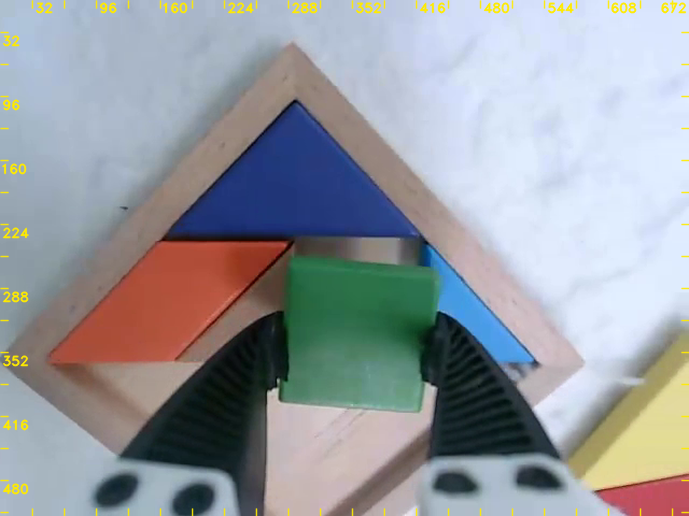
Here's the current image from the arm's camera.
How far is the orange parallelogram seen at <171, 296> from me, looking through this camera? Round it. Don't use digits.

Fourteen centimetres.

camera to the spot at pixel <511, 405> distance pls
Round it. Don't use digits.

Nine centimetres.

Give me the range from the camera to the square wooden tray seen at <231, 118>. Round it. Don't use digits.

Thirteen centimetres.

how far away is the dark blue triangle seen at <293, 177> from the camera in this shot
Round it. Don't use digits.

Fourteen centimetres.

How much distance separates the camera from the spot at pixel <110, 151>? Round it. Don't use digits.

Fourteen centimetres.

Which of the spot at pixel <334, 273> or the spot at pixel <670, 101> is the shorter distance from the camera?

The spot at pixel <334, 273>.

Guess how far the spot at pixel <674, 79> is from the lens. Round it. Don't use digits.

Fifteen centimetres.

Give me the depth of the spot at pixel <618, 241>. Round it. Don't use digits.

Sixteen centimetres.

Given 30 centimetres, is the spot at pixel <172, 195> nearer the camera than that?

Yes.

